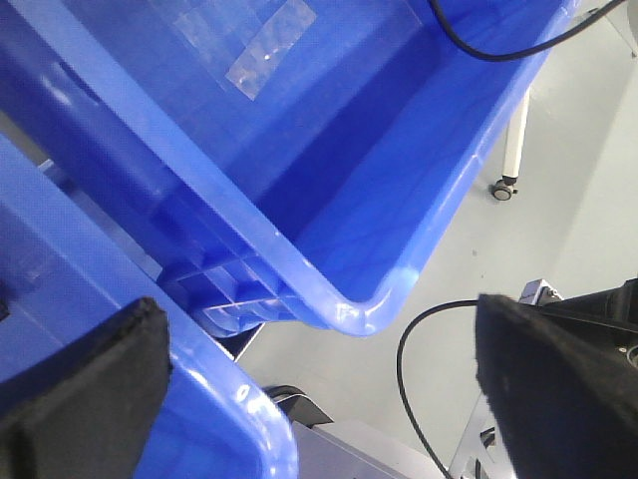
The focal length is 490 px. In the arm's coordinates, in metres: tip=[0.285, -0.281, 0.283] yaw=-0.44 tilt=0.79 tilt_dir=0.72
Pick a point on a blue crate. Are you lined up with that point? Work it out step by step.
Blue crate: pixel (286, 150)
Spot straight below the gripper: (232, 373)
Offset right in the image ≈ 0.073 m
Offset up in the image ≈ 0.192 m
Image right, in the arm's axes = (cos(yaw), sin(yaw)) = (cos(-0.44), sin(-0.44)) = (0.905, -0.426)
Image up, in the arm's axes = (-sin(yaw), cos(yaw)) = (0.426, 0.905)
Move = offset right × image right + offset up × image up = 0.073 × (0.905, -0.426) + 0.192 × (0.426, 0.905) = (0.148, 0.143) m
New position = tip + move = (0.285, -0.281) + (0.148, 0.143) = (0.433, -0.138) m
Length of the move = √(0.148² + 0.143²) = 0.206 m
Lined up (within 0.02 m)? 0.206 ≥ 0.02, so no
